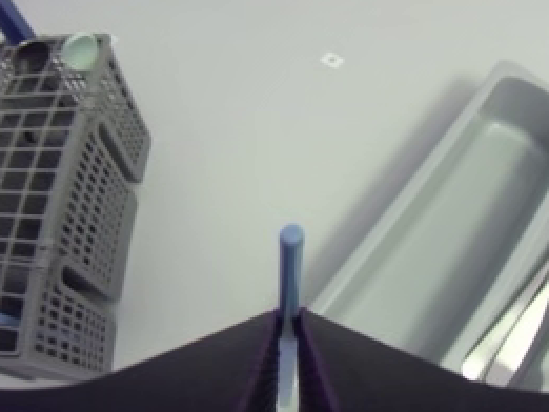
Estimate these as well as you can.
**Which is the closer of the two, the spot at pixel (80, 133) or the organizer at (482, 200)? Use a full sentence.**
When the spot at pixel (80, 133) and the organizer at (482, 200) are compared by distance to the camera, the closer is the spot at pixel (80, 133).

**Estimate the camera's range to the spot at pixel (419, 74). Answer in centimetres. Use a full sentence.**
From where the picture was taken, the spot at pixel (419, 74) is about 41 centimetres away.

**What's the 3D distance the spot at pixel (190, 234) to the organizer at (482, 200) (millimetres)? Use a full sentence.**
As the crow flies, the spot at pixel (190, 234) to the organizer at (482, 200) is 227 millimetres.

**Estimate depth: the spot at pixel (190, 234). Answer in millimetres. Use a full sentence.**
The spot at pixel (190, 234) sits 358 millimetres from the camera.

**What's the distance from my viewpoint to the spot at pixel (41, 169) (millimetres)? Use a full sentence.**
Looking through the camera, the spot at pixel (41, 169) is about 252 millimetres away.

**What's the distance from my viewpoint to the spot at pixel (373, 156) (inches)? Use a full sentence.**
The distance from the camera to the spot at pixel (373, 156) is 15 inches.

